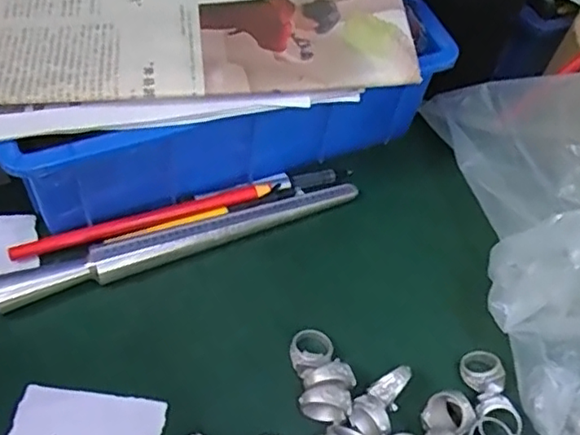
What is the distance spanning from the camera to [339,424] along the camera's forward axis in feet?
1.079

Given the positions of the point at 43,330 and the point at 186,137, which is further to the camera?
the point at 186,137

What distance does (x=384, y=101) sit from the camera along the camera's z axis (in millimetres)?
399

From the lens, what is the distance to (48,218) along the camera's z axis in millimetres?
376

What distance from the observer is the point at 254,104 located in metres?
0.337

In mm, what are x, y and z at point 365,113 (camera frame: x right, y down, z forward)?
(49, -68, 401)

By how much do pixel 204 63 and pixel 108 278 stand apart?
0.459 feet

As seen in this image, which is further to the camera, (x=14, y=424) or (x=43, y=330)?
(x=43, y=330)

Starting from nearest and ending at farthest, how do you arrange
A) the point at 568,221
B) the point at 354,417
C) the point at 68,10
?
the point at 568,221 → the point at 354,417 → the point at 68,10

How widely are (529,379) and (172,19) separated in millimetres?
281

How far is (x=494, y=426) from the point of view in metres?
0.333

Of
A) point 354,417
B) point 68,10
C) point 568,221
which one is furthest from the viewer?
point 68,10

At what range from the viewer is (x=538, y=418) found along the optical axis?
0.341m

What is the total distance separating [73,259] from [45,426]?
0.096 m

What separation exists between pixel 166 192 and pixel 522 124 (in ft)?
0.751

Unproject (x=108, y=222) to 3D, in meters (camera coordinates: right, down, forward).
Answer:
(-0.114, 0.003, 0.380)

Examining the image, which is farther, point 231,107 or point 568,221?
point 231,107

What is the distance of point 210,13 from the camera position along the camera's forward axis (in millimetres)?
367

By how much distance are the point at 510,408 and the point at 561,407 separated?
25 mm

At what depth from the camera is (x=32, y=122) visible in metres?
0.324

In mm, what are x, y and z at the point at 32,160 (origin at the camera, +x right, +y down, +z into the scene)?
(-134, -30, 312)

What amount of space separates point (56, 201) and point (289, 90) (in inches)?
6.31

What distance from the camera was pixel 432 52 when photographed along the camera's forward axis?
0.396 metres
